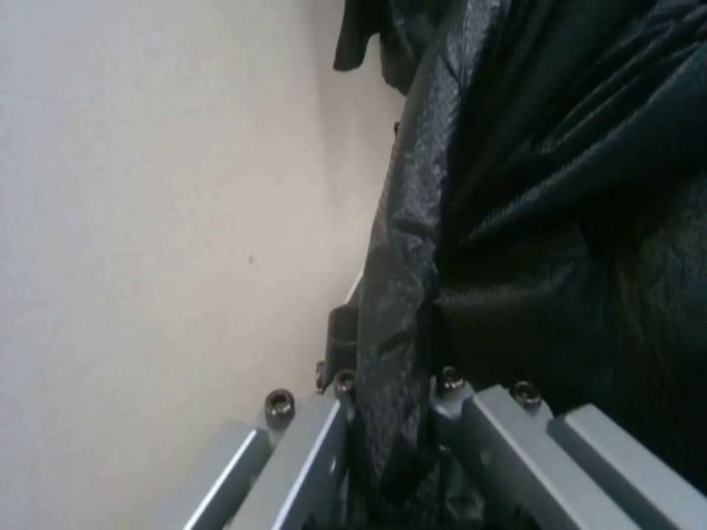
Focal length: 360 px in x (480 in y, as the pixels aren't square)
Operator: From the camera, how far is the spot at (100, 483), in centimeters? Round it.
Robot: About 36 centimeters.
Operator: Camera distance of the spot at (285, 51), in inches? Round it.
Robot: The spot at (285, 51) sits about 11 inches away.
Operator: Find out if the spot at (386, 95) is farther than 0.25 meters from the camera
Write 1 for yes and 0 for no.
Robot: 1
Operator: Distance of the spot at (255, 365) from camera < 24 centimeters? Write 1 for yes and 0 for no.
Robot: 0
